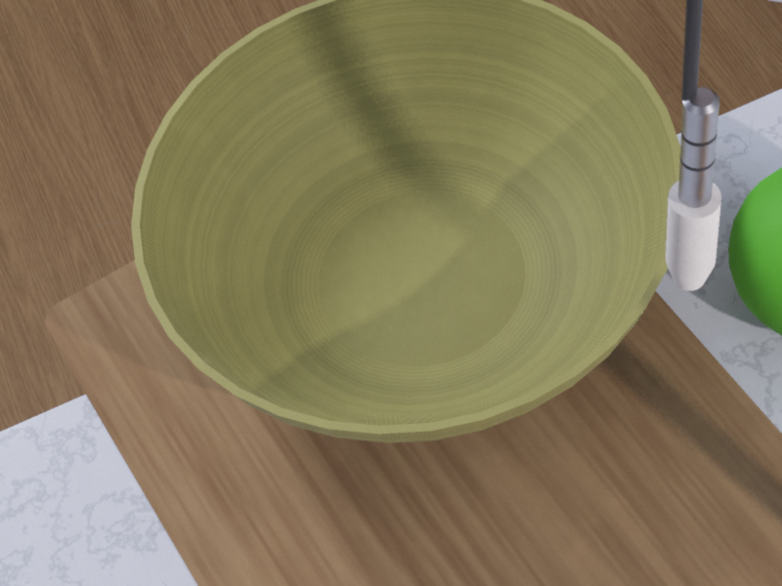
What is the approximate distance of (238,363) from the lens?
56.4 cm

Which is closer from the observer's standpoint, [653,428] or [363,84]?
[653,428]

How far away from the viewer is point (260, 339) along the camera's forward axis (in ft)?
1.923

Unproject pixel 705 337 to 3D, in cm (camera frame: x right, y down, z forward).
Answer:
(11.6, 1.6, 58.3)

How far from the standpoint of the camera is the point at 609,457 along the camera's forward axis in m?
0.560

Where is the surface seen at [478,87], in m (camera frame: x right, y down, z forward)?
(0.035, -0.081, 0.624)

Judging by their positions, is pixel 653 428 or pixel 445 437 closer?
pixel 445 437

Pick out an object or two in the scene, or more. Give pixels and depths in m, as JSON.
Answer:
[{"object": "bowl", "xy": [407, 213], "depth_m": 0.623}]

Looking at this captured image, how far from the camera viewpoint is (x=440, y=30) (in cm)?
61.8

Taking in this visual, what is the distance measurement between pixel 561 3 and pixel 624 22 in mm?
64

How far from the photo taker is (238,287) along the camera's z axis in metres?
0.597

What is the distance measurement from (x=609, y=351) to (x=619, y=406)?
0.192 feet

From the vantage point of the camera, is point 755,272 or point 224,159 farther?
point 224,159

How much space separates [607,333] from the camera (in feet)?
1.794

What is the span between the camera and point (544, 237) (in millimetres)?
607

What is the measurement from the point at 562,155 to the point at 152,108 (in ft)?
3.077

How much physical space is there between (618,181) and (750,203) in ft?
0.187

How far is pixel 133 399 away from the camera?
59.7 cm
